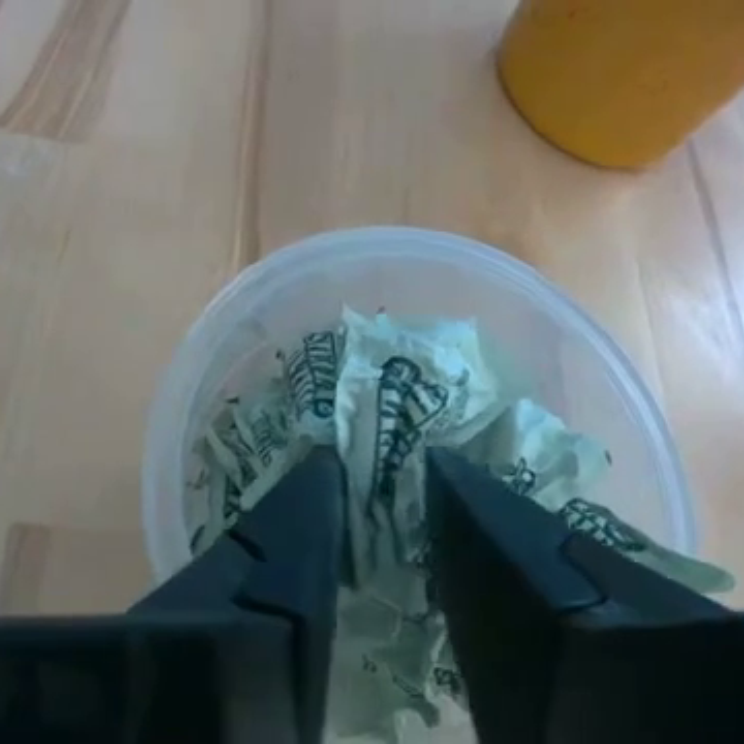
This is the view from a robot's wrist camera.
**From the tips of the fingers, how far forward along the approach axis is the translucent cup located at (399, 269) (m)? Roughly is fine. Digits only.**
0.04

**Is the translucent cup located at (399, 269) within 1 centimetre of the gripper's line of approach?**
No.

